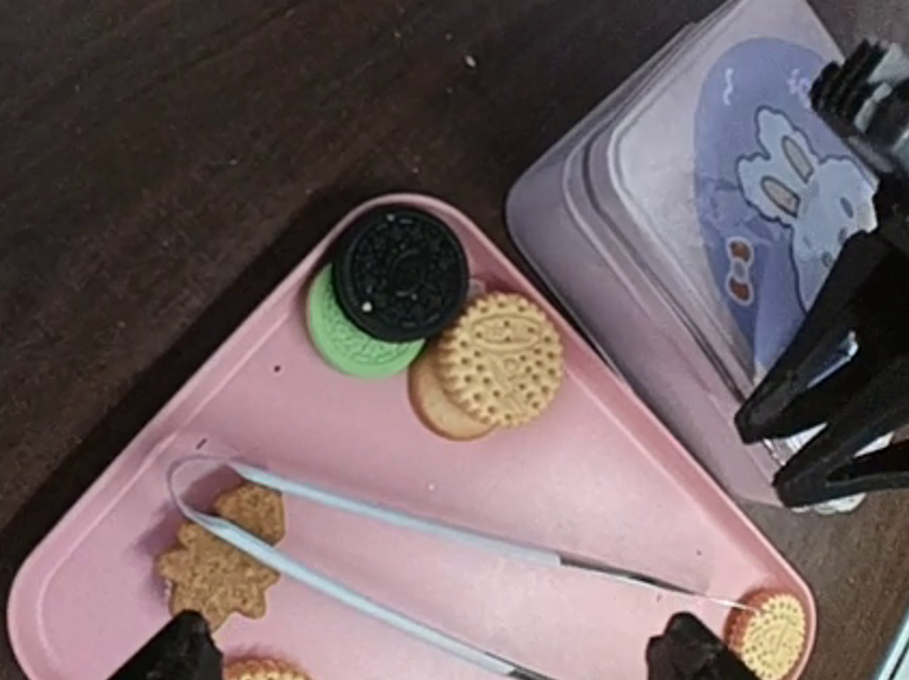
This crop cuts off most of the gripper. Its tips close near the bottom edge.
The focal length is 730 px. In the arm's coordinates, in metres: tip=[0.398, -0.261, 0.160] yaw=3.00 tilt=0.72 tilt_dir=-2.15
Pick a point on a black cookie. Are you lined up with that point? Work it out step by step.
Black cookie: pixel (397, 259)
Going straight down, the gripper lands at: (283, 530)
Offset right in the picture ≈ 0.033 m
Offset up in the picture ≈ 0.090 m
Picture right, in the arm's axes = (cos(yaw), sin(yaw)) = (cos(3.00), sin(3.00)) = (-0.990, 0.141)
Picture up, in the arm's axes = (-sin(yaw), cos(yaw)) = (-0.141, -0.990)
Move = offset right × picture right + offset up × picture up = 0.033 × (-0.990, 0.141) + 0.090 × (-0.141, -0.990) = (-0.045, -0.084) m
Target = tip + move = (0.398, -0.261) + (-0.045, -0.084) = (0.353, -0.345) m
Length of the move = √((-0.045)² + (-0.084)²) = 0.095 m
Lined up (within 0.02 m)? 0.095 ≥ 0.02, so no
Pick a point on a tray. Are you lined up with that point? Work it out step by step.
Tray: pixel (593, 478)
Going straight down, the gripper lands at: (283, 530)
Offset right in the picture ≈ 0.123 m
Offset up in the picture ≈ 0.015 m
Picture right, in the arm's axes = (cos(yaw), sin(yaw)) = (cos(3.00), sin(3.00)) = (-0.990, 0.141)
Picture up, in the arm's axes = (-sin(yaw), cos(yaw)) = (-0.141, -0.990)
Move = offset right × picture right + offset up × picture up = 0.123 × (-0.990, 0.141) + 0.015 × (-0.141, -0.990) = (-0.124, 0.002) m
Target = tip + move = (0.398, -0.261) + (-0.124, 0.002) = (0.274, -0.259) m
Length of the move = √((-0.124)² + 0.002²) = 0.124 m
Lined up (within 0.02 m)? 0.124 ≥ 0.02, so no
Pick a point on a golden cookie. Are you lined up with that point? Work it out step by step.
Golden cookie: pixel (502, 353)
Going straight down, the gripper lands at: (283, 530)
Offset right in the picture ≈ 0.073 m
Offset up in the picture ≈ 0.061 m
Picture right, in the arm's axes = (cos(yaw), sin(yaw)) = (cos(3.00), sin(3.00)) = (-0.990, 0.141)
Picture up, in the arm's axes = (-sin(yaw), cos(yaw)) = (-0.141, -0.990)
Move = offset right × picture right + offset up × picture up = 0.073 × (-0.990, 0.141) + 0.061 × (-0.141, -0.990) = (-0.081, -0.050) m
Target = tip + move = (0.398, -0.261) + (-0.081, -0.050) = (0.317, -0.311) m
Length of the move = √((-0.081)² + (-0.050)²) = 0.095 m
Lined up (within 0.02 m)? 0.095 ≥ 0.02, so no
